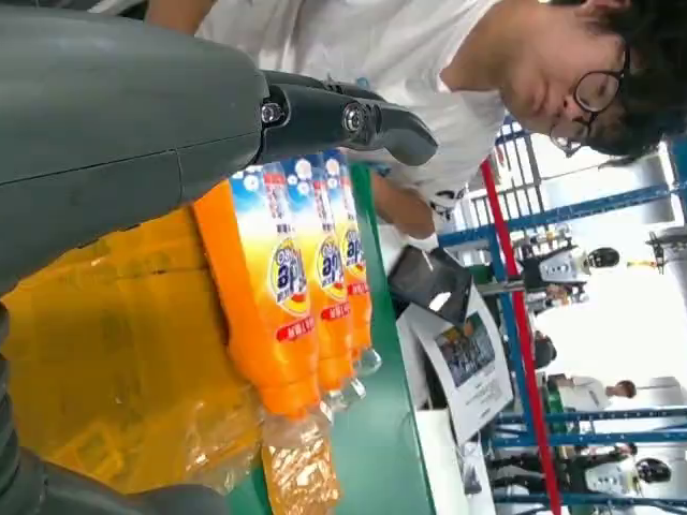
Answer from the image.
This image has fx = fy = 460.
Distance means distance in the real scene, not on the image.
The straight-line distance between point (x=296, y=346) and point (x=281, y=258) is 3 inches.
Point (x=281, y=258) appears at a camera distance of 14 inches.
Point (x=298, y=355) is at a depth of 15 inches.
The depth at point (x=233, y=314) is 14 inches.
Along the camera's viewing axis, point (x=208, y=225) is 13 inches out.
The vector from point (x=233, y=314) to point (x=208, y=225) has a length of 3 inches.
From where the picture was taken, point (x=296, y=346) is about 14 inches away.
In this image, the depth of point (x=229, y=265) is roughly 13 inches.
